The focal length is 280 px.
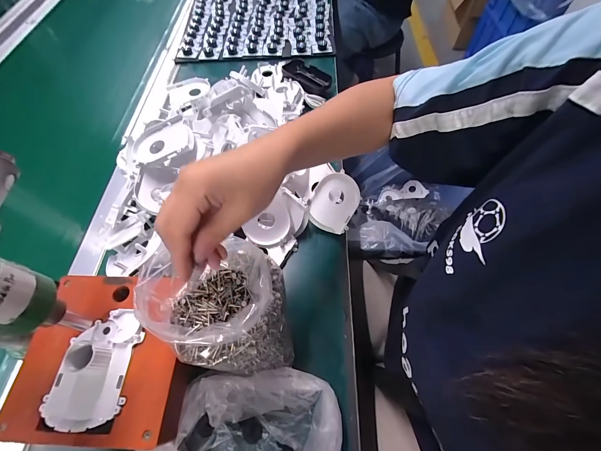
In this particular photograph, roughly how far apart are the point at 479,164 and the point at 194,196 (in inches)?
10.15

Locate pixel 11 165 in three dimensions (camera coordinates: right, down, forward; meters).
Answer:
(-0.209, -0.043, 0.204)

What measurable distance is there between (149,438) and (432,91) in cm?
40.9

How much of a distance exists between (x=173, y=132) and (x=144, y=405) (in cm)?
33.3

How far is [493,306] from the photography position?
21.5cm

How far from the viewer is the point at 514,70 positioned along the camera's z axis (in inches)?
8.57

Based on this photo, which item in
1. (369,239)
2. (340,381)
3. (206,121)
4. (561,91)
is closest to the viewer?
(561,91)

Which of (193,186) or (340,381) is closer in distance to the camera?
(193,186)

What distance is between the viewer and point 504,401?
19.1 cm

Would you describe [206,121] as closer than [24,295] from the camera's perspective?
No

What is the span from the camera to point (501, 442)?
18.6 cm

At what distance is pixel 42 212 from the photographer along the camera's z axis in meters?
0.830

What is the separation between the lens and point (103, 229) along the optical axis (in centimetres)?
41.8

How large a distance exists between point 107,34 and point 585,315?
4.638 feet

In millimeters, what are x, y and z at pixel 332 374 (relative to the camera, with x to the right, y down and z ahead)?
(37, 173, 330)

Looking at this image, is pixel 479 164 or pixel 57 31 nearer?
pixel 479 164

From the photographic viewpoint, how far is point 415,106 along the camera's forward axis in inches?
11.36

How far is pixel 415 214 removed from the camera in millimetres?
723

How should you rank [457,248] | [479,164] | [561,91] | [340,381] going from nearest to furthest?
1. [561,91]
2. [457,248]
3. [479,164]
4. [340,381]

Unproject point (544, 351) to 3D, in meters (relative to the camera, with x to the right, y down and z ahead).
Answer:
(0.160, 0.082, 0.185)

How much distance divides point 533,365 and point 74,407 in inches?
14.59

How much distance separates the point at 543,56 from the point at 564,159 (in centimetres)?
7.7

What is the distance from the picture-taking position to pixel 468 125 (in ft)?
0.845
